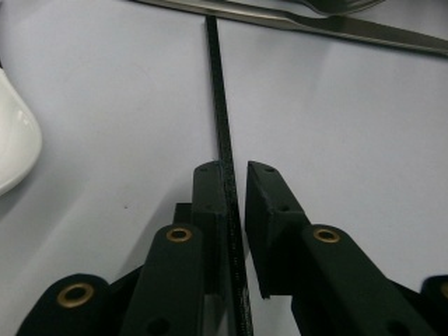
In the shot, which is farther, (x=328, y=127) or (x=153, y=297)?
(x=328, y=127)

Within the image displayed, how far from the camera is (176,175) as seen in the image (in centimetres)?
12.1

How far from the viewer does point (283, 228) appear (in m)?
0.075

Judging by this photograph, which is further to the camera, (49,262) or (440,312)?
(49,262)

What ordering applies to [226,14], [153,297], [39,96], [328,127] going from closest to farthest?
[153,297] → [39,96] → [328,127] → [226,14]

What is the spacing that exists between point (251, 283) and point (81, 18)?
0.156 meters

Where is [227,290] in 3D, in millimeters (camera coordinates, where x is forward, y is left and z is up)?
(86, -1, -34)

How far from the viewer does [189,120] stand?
136 mm

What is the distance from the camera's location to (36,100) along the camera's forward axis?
126mm

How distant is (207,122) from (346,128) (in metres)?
0.068

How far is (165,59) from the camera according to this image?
15.2 centimetres

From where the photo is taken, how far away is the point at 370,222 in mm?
126

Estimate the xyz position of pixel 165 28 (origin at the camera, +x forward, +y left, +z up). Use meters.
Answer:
(0.165, 0.032, 0.076)

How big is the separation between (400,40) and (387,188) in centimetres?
10.3

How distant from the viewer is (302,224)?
0.246 feet

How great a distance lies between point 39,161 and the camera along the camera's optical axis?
0.113 meters

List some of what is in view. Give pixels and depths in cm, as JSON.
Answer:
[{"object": "steel utensil handle", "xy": [331, 24], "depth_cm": 18.4}, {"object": "black chopstick", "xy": [220, 105], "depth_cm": 14.2}]

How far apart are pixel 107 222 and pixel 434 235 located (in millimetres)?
130
